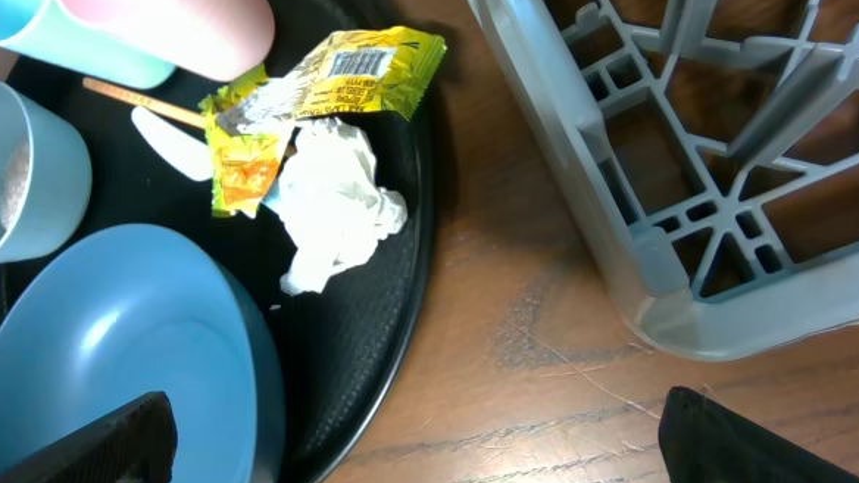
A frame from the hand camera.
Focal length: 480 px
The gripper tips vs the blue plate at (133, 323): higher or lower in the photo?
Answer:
In the photo, the gripper tips appear lower than the blue plate at (133, 323).
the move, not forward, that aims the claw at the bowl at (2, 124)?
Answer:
Adjust 11.4 in to the left and 0.7 in up.
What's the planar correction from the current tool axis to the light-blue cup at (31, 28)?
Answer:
The sideways and vertical offset from the gripper's axis to the light-blue cup at (31, 28) is 7.2 in to the left and 3.0 in up.
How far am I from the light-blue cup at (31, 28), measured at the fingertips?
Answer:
approx 10.4 in
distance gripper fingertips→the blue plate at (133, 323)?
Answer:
It's 9.8 in.
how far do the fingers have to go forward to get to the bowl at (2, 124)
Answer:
The bowl at (2, 124) is 10.2 in ahead.
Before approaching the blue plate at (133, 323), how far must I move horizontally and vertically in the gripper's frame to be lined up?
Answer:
The alignment correction needed for the blue plate at (133, 323) in the gripper's own frame is 6.6 in to the left and 3.2 in down.
